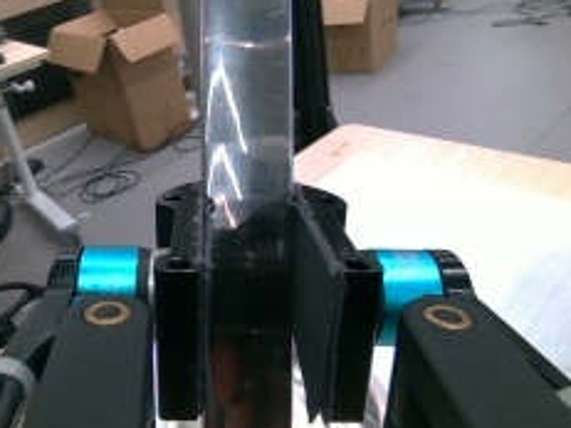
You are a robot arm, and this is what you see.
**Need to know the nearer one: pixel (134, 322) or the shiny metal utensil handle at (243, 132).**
Pixel (134, 322).

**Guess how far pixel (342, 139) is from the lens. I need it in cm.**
72.4 centimeters.

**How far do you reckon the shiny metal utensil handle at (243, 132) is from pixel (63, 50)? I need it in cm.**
235.0 centimeters.

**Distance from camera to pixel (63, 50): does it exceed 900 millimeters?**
Yes.

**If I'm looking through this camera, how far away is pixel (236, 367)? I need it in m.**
0.092 meters.

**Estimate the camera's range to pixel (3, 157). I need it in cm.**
194.9 centimeters.

